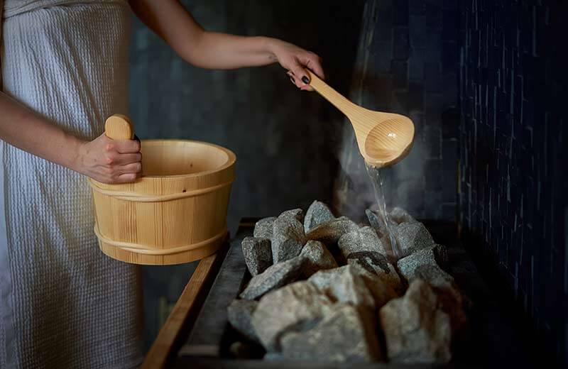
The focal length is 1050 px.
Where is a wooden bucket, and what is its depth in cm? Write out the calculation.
Location: (165, 201)
Opposite edges: (101, 247), (234, 155)
Span in pixels = sqrt((234 - 101)^2 + (247 - 155)^2) = 162 px
Physical span ≈ 27.7 cm
Distance from the camera = focal length * physical span / span in pixels = 1050 * 27.7 / 162 = 179.5 cm
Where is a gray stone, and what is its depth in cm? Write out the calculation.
Location: (336, 338)
Opposite edges: (282, 347), (375, 333)
Span in pixels = sqrt((375 - 282)^2 + (347 - 333)^2) = 94 px
Physical span ≈ 12.8 cm
Distance from the camera = focal length * physical span / span in pixels = 1050 * 12.8 / 94 = 143.0 cm
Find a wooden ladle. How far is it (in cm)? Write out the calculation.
Location: (371, 128)
Opposite edges: (307, 71), (405, 155)
Span in pixels = sqrt((405 - 307)^2 + (155 - 71)^2) = 129 px
Physical span ≈ 22.6 cm
Distance from the camera = focal length * physical span / span in pixels = 1050 * 22.6 / 129 = 184.0 cm
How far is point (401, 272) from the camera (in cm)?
170.5
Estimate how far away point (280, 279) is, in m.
1.58
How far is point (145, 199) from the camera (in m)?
1.73
